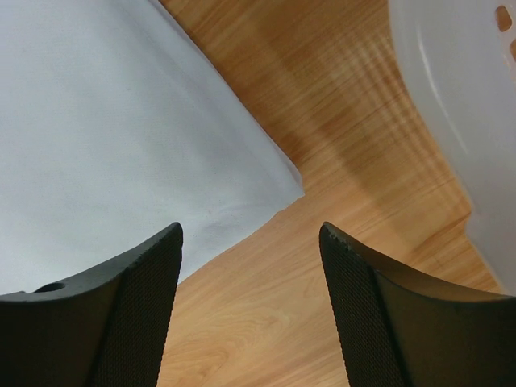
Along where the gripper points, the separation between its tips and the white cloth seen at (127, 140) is 4.4cm.
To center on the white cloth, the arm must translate left.
